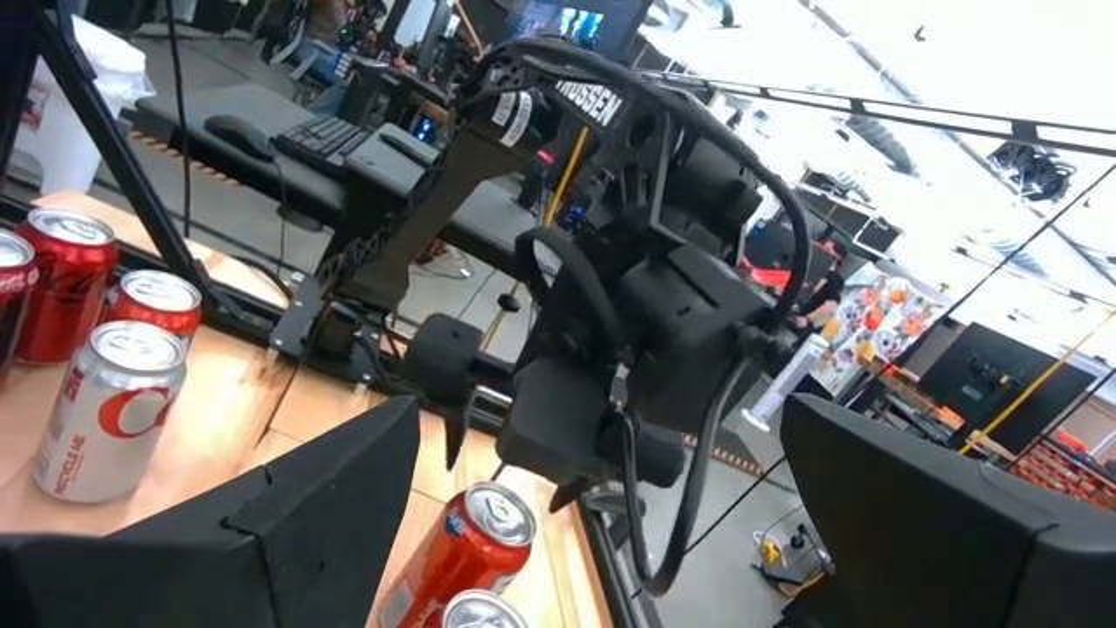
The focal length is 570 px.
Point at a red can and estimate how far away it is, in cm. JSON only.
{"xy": [152, 297], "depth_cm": 43.3}
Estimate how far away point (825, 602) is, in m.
2.12
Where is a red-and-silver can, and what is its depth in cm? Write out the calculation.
Pixel: (126, 375)
Endpoints: (72, 502), (147, 325)
Size in pixels = sqrt((147 - 72)^2 + (502 - 325)^2) = 192 px
True size ≈ 13.2 cm
Depth = focal length * true size / size in pixels = 570 * 13.2 / 192 = 39.2 cm
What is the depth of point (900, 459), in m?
0.07
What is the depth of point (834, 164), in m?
5.08
